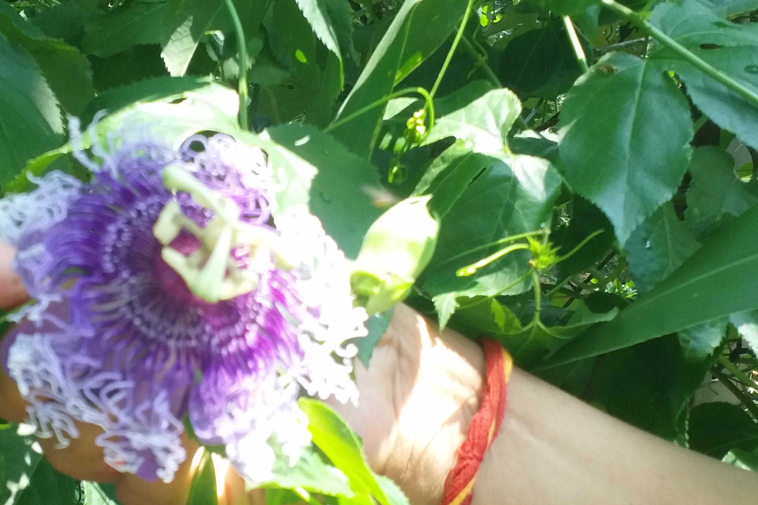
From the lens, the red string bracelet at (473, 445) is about 37.6 centimetres away.
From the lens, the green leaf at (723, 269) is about 35.7 centimetres away.
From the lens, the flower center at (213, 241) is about 28.3 centimetres away.
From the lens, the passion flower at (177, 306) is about 30.2 centimetres away.
